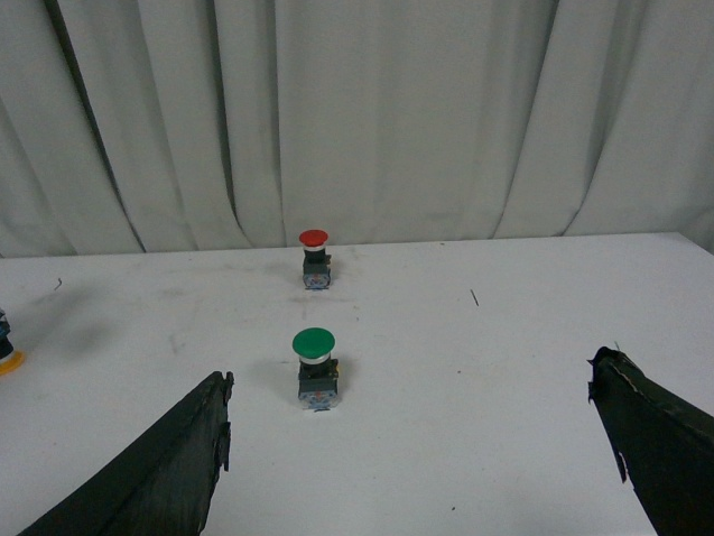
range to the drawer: No drawer in this image.
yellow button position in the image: (6, 353)
